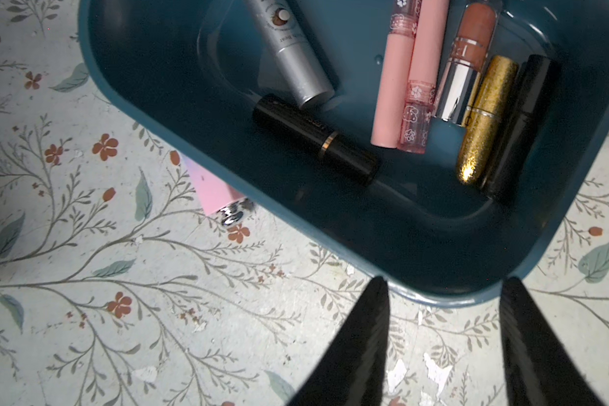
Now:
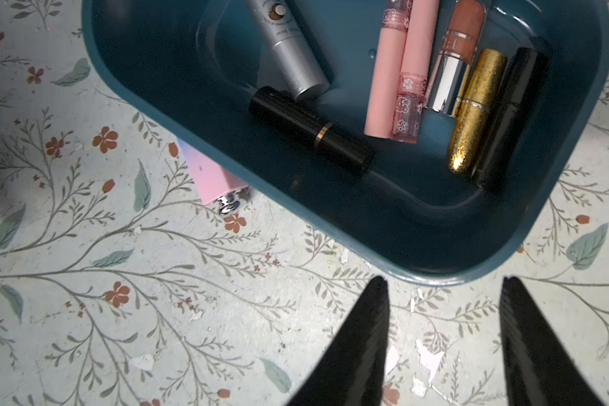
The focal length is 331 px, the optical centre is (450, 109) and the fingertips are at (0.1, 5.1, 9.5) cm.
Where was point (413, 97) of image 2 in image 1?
[421, 106]
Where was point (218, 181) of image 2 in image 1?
[220, 191]
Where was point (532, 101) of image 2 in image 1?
[544, 110]
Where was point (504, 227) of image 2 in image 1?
[518, 243]
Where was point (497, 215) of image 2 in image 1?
[509, 229]
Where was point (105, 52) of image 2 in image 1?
[102, 61]
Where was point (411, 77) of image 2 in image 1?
[420, 85]
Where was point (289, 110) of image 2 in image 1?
[294, 118]
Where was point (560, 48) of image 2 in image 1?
[575, 56]
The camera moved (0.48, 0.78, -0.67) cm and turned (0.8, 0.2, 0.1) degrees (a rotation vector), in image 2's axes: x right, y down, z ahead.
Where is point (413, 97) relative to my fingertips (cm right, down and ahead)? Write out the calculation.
Match in image 1: (421, 106)
Lens distortion: small, but non-square pixels can throw off triangulation
Depth ≈ 20.5 cm
Right of the camera = (x − centre x) × depth ÷ focal length = (413 − 450) × 20.5 ÷ 331 = -2.3 cm
Down from the camera = (y − centre y) × depth ÷ focal length = (97 − 109) × 20.5 ÷ 331 = -0.7 cm
Offset = (right, down, depth) − fingertips = (-2.3, -0.7, 20.5) − (0.1, 5.1, 9.5) = (-2.4, -5.8, 11.0) cm
If I closed now, would that point be between the fingertips? no
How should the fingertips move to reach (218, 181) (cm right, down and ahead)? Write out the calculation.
Match in image 1: (220, 191)
Lens distortion: small
Corrected for the turn = (220, 191) rotated by (-0.8, -0.2, -0.1) degrees = (218, 197)
Disparity in y = 197 − 181 = 16 px
Pixels from centre = 197 − 109 = 88 px
Depth = (focal length × move down − pixels from centre × move ahead) ÷ disparity = (331 × 0.78 − 88 × (-0.67)) ÷ 16 = (258.18 − (-58.96)) ÷ 16 = 317.14 ÷ 16 = 19.8 cm
Right of the camera ≈ -13.8 cm
Down from the camera ≈ 4.0 cm
Offset = (right, down, depth) − fingertips = (-13.8, 4.0, 19.8) − (0.1, 5.1, 9.5) = (-13.9, -1.1, 10.3) cm
If I closed now, would that point be between the fingertips? no
